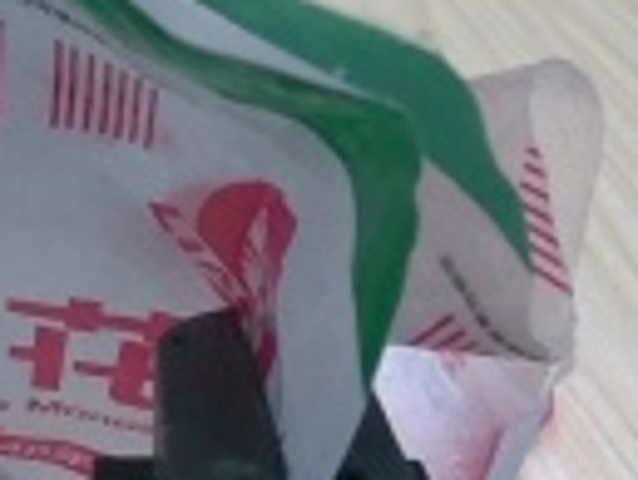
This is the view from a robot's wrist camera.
Operator: For this image, is the point at (467, 27) less than 60 cm away from the camera? Write 1 for yes and 0 for no.
Robot: 1
Operator: Say the depth of the point at (91, 235). No need to be exact.
Robot: Approximately 11 cm.
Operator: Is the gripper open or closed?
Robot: The gripper is open, with a gap between its dark fingers.
Operator: Give the depth of the packet at (96, 111) relative to the camera. No need to be exact.
Robot: Approximately 10 cm.
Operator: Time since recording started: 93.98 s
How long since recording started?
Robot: It has been 93.98 s since recording started.
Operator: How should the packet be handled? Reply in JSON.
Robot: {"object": "packet", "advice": "Grip it gently and lift slowly so it doesn't tear or spill."}
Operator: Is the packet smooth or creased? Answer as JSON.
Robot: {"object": "packet", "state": "creased"}
Operator: Seen from the camera, which is farther off, the point at (284, 452) or the point at (76, 210)?
Robot: The point at (76, 210).
